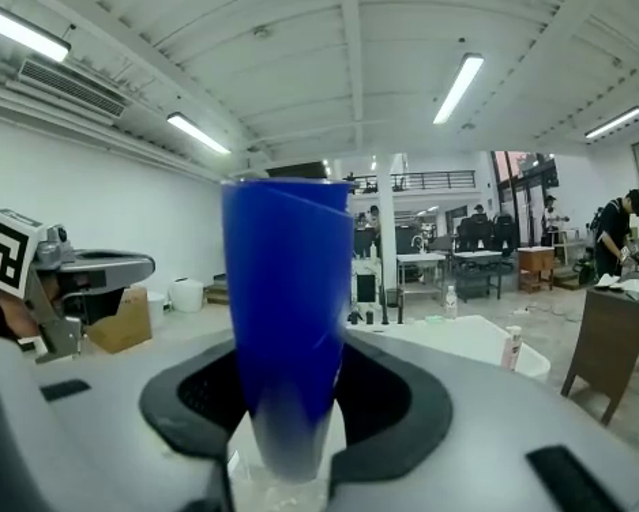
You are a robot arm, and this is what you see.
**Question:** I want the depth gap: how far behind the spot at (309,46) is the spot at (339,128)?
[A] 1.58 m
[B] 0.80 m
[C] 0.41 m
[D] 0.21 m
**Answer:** A

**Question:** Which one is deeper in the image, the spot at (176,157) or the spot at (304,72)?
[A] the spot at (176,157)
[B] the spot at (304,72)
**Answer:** A

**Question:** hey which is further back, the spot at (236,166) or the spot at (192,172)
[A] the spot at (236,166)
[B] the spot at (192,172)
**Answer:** A

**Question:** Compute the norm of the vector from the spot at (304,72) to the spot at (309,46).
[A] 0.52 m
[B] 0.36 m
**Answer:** B

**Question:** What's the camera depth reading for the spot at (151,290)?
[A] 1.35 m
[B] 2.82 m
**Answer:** B

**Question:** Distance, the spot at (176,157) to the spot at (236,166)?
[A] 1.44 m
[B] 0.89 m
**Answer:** A

